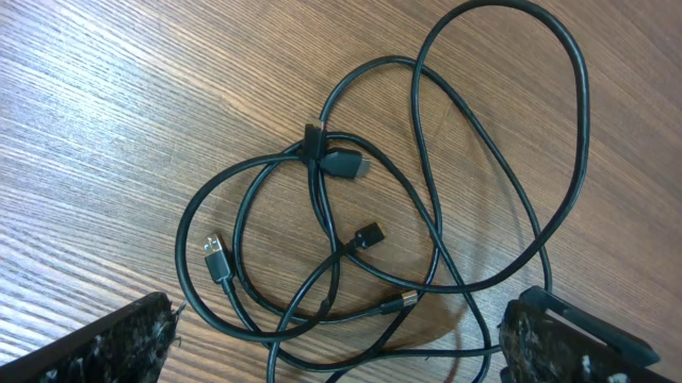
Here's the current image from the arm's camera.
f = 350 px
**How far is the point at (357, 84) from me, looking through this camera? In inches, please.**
Close to 10.6 inches.

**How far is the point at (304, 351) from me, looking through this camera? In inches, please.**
Close to 10.2 inches.

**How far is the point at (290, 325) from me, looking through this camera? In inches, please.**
Close to 10.1 inches.

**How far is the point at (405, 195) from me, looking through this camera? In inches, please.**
Close to 11.2 inches.

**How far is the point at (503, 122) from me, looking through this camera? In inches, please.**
Close to 12.4 inches.

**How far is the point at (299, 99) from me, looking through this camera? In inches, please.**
Close to 10.0 inches.

